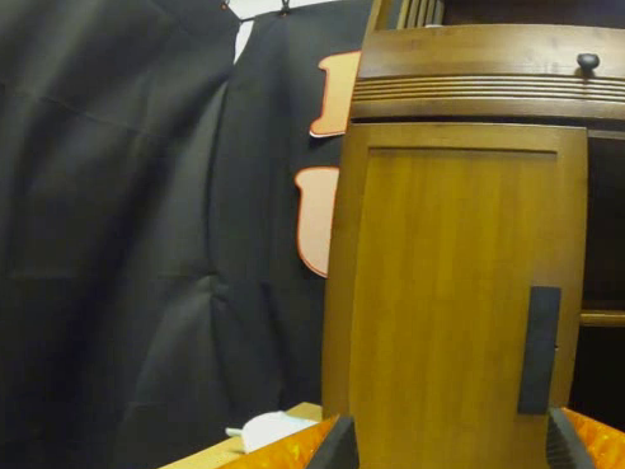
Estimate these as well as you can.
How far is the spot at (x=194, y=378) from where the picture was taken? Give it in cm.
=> 110.2 centimetres.
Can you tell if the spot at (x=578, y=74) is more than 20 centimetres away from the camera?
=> Yes.
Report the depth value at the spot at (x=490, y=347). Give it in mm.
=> 380 millimetres.
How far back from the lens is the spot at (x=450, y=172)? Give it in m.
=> 0.418 metres.
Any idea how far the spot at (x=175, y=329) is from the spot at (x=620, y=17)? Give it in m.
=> 1.513 metres.
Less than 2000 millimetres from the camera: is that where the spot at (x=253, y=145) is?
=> Yes.
